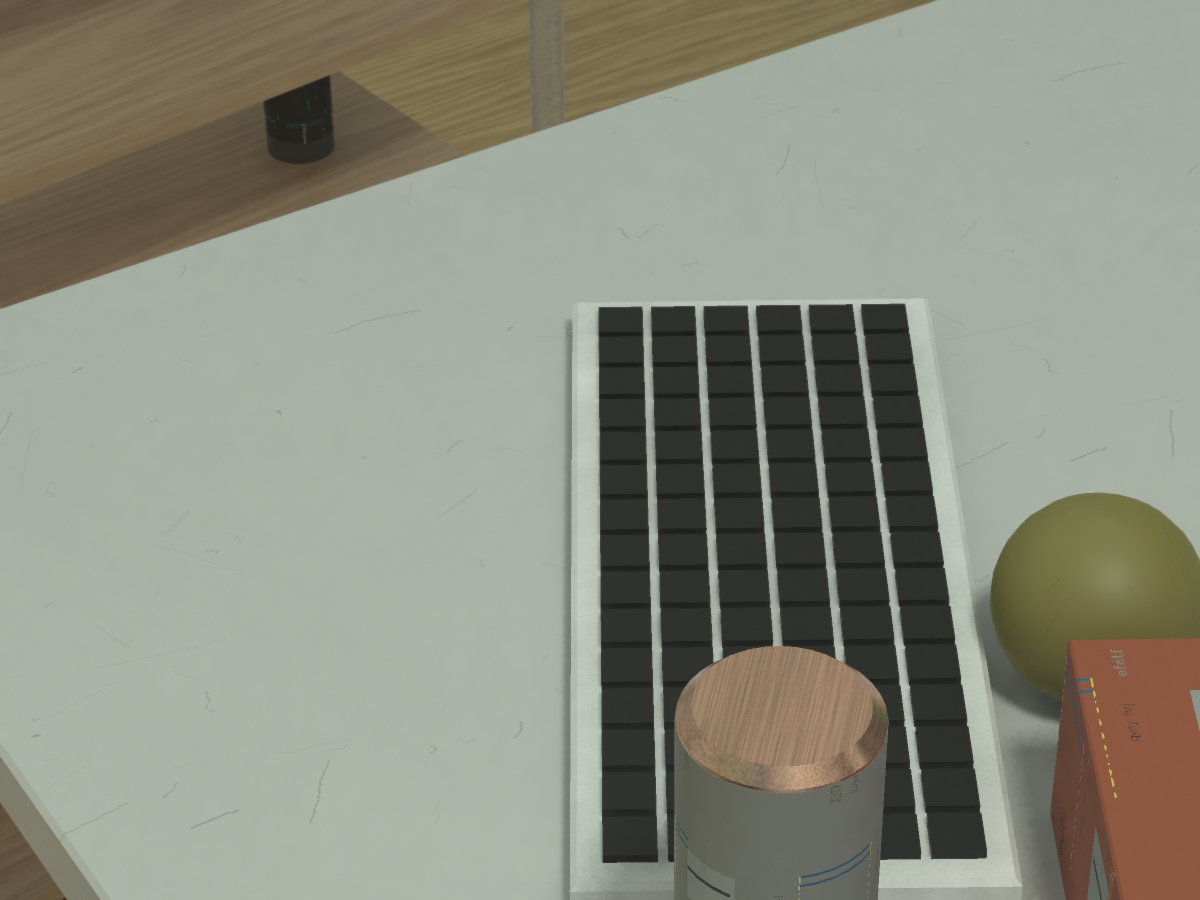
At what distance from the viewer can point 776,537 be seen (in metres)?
1.007

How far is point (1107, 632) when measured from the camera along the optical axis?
0.922 meters

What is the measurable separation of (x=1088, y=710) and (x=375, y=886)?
214 mm

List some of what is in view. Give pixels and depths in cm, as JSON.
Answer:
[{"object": "keyboard", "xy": [768, 541], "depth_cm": 101.0}]

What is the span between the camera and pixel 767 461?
104.5cm

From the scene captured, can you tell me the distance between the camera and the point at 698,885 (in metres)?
0.780

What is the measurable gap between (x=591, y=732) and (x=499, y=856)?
0.162 ft

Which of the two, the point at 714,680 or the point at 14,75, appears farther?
the point at 14,75

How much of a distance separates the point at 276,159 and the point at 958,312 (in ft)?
2.905

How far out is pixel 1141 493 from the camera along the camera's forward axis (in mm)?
1052

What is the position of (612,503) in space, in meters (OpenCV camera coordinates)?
(0.004, 0.018, 1.023)

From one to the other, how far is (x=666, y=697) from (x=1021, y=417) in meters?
0.211

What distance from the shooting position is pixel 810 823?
0.754m

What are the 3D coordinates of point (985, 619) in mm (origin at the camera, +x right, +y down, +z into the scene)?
(125, 55, 999)

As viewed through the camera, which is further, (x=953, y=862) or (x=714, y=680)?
(x=953, y=862)

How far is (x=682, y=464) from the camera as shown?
3.411ft

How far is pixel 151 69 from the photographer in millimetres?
1712

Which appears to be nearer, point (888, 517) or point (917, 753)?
point (917, 753)
